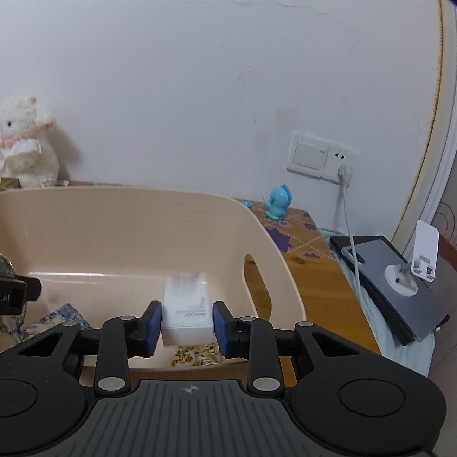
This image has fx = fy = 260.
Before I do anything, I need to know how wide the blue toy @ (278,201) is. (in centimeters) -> about 4.5 cm
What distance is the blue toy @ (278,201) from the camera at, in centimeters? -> about 49.3 cm
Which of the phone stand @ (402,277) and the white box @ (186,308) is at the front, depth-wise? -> the white box
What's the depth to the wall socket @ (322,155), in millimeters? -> about 504 mm
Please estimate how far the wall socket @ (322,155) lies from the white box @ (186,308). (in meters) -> about 0.524 m
